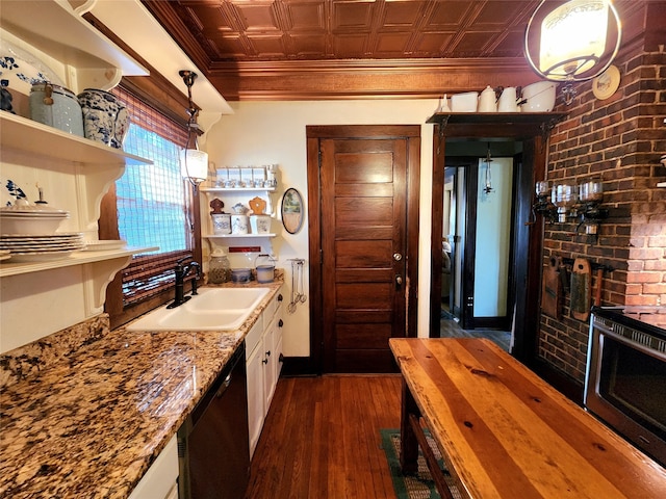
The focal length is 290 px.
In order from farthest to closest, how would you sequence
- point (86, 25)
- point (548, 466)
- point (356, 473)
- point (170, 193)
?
point (170, 193), point (356, 473), point (86, 25), point (548, 466)

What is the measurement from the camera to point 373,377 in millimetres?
2662

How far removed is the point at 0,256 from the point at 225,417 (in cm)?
90

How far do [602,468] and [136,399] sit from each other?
1.31 m

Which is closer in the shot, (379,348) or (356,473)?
(356,473)

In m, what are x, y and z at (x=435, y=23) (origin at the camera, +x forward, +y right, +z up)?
(1.96, 0.69, 1.53)

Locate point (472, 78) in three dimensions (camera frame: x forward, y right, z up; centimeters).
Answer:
(246, 119, 146)

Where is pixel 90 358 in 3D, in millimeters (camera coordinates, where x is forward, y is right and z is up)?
(1146, -961, -430)

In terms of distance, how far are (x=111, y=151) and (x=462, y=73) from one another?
2.61 meters

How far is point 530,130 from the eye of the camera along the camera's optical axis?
2482mm

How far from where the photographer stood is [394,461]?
1.74 metres

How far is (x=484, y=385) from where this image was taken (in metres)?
1.16

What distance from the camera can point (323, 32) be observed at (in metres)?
2.04

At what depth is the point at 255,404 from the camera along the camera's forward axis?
5.71 feet

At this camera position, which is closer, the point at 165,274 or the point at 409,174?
the point at 165,274

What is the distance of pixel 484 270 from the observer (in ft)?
12.2

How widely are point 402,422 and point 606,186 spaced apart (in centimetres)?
202

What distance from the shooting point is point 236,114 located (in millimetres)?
2537

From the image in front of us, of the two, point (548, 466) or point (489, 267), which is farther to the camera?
point (489, 267)

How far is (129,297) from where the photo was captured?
1559mm

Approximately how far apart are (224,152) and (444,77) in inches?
78.8

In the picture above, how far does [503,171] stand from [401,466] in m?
3.39

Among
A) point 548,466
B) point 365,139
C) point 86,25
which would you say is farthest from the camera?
point 365,139
